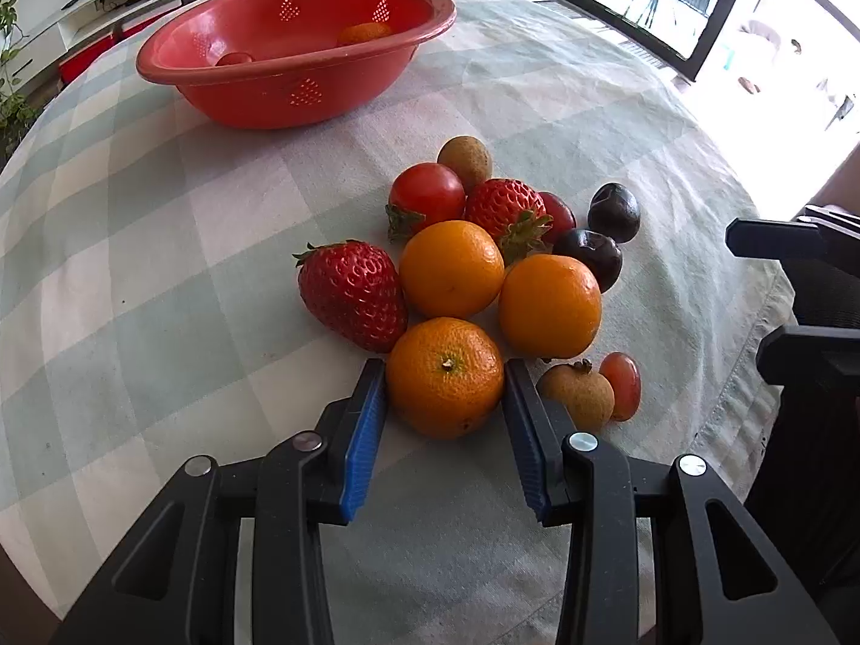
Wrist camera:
[request] If the robot picked up the orange fruit @ 363,33 and set it down at the longan @ 578,397, would the object move farther from the camera or closer to the camera? Format: JSON
[reply] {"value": "closer"}
[request] Given the colander @ 298,85, is the longan @ 578,397 left or right of it in the image? Format: JSON
[reply] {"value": "right"}
[request] For a robot that picked up the longan @ 578,397, which way would it carry it to reach the strawberry @ 354,293, left or right in the frame? Format: JSON
[reply] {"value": "left"}
